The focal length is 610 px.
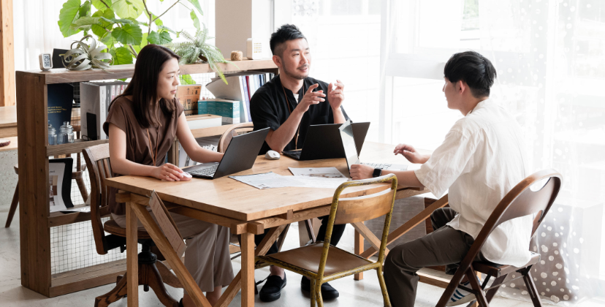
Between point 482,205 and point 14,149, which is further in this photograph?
point 14,149

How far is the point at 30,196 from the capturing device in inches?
120

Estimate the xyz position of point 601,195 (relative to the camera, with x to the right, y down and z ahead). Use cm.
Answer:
(143, 20, 291)

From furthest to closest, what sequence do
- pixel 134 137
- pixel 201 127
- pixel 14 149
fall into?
pixel 14 149 → pixel 201 127 → pixel 134 137

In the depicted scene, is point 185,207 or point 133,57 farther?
point 133,57

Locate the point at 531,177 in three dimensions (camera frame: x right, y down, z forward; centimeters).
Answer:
(77, 8, 205)

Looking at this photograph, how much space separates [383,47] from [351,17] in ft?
0.98

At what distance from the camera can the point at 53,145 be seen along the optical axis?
9.75 ft

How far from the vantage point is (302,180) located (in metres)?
2.47

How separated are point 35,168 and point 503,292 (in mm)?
2473

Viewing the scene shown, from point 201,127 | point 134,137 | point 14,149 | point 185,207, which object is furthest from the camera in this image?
point 14,149

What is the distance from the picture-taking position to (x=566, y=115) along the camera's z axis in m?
2.94

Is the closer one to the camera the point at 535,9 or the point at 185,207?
the point at 185,207

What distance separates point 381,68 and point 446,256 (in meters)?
1.81

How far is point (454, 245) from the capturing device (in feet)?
7.44

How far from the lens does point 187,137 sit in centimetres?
299

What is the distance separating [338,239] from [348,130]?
72 centimetres

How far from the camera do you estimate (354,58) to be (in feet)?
12.9

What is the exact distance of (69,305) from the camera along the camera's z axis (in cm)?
297

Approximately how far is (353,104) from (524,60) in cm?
122

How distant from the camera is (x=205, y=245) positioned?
2.60 metres

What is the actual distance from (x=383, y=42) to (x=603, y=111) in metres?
1.39

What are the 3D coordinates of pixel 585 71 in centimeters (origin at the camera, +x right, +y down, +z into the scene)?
(134, -39, 288)
